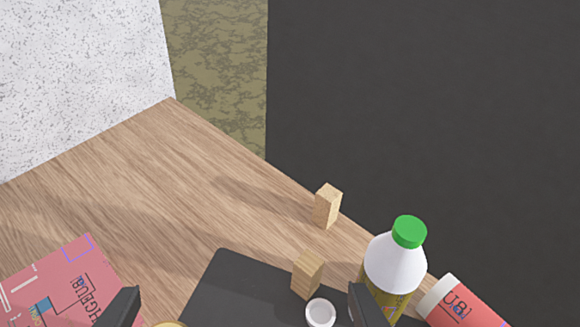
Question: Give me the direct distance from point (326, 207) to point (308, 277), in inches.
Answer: approximately 4.5 inches

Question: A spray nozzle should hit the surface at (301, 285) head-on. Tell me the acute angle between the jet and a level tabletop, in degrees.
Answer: approximately 0°

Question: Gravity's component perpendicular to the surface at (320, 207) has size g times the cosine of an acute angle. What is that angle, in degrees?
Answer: approximately 90°

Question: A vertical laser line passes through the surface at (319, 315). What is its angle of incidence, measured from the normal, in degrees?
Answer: approximately 0°

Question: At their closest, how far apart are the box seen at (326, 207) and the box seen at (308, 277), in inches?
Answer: approximately 3.1 inches

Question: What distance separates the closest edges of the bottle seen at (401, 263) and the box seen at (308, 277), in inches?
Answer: approximately 1.6 inches

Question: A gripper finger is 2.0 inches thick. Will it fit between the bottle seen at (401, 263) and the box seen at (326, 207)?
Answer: yes

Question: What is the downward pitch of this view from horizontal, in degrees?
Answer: approximately 46°

